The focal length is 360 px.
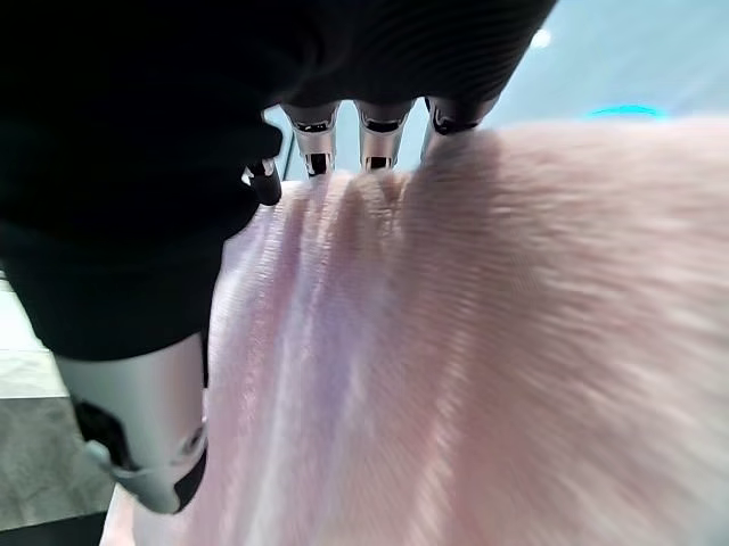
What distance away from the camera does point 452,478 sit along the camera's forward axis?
10.2 cm

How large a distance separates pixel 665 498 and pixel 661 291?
0.041m

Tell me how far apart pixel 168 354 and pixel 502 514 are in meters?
0.088

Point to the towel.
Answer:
(477, 341)

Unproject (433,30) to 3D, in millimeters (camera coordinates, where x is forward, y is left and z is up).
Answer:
(65, -16, 47)

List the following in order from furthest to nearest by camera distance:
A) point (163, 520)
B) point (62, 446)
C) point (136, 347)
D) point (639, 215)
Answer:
point (62, 446) > point (163, 520) > point (639, 215) > point (136, 347)

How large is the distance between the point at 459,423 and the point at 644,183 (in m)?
0.076

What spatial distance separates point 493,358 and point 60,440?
44.7cm

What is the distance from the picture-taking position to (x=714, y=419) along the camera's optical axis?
0.063 metres

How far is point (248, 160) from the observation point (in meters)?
0.062

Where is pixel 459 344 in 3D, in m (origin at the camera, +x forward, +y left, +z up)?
(0.105, -0.033, -0.016)

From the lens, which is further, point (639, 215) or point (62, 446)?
point (62, 446)

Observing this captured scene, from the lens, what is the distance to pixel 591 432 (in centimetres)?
7.8

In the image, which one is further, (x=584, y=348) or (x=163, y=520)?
(x=163, y=520)

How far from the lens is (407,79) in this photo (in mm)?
79

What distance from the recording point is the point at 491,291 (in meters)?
0.103

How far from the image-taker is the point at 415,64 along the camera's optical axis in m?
0.074

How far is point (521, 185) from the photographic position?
100 mm
